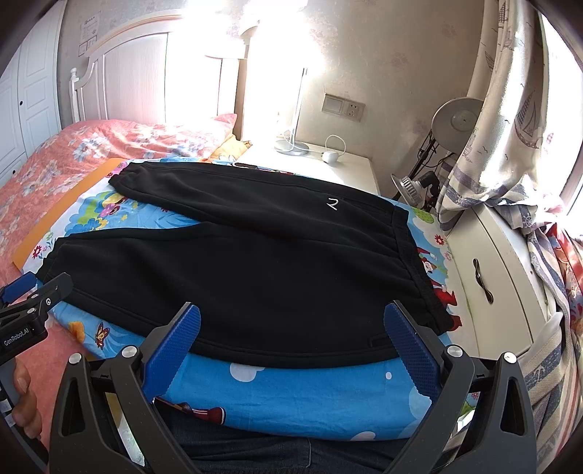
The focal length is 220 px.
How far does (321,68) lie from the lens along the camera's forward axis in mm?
715

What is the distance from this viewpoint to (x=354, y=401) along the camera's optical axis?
253 mm

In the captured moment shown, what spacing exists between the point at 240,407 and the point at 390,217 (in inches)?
20.21

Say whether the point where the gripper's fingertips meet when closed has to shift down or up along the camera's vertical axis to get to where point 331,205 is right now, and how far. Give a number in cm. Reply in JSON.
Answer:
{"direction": "up", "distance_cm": 12.3}

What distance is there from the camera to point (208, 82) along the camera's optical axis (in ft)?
2.518

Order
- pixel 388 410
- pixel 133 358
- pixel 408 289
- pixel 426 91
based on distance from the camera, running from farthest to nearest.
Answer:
pixel 426 91
pixel 408 289
pixel 388 410
pixel 133 358

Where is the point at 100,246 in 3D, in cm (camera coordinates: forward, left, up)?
(34.8, 41.2, -0.8)

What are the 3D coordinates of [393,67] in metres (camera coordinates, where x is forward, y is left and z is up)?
(0.642, -0.409, 0.713)

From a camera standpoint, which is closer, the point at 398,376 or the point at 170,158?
the point at 398,376

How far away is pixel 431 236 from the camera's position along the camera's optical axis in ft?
1.808

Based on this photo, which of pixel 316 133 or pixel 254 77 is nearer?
pixel 254 77

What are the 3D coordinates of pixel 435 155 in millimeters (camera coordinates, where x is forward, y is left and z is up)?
(748, -587, 361)

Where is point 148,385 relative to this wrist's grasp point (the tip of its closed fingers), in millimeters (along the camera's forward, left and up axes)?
(-72, 54, -16)

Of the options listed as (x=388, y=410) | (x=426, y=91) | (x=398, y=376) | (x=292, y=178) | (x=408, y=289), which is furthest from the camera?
(x=426, y=91)

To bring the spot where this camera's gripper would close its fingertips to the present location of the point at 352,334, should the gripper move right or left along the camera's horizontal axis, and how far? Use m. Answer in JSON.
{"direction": "right", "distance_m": 0.089}

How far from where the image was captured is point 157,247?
0.370 metres

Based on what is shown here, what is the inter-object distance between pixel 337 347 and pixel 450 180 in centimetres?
53.9

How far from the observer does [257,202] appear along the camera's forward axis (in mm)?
487

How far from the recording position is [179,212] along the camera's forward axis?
17.89 inches

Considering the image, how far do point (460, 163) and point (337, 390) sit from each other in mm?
600

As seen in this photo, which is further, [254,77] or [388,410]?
[254,77]

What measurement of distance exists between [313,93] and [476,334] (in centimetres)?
99.6

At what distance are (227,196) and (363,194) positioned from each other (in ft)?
1.132

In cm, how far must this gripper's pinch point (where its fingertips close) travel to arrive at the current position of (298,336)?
20.2

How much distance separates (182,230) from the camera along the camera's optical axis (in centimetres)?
39.9

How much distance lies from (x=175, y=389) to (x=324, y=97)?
103.3cm

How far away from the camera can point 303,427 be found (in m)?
0.220
